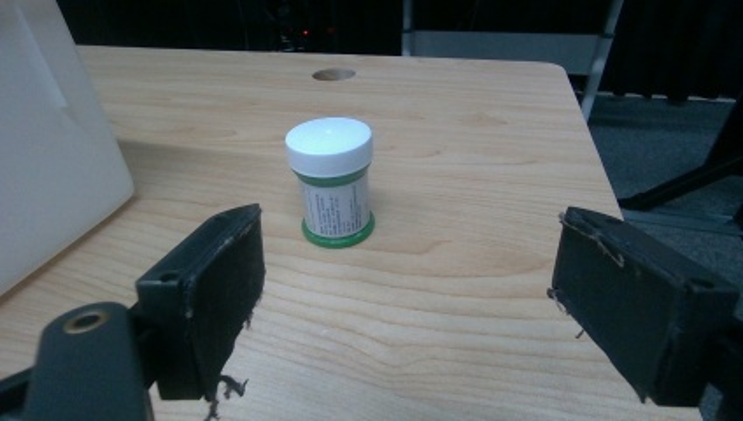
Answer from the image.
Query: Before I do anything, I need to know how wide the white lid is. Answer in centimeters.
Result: I'd say 3.7 cm.
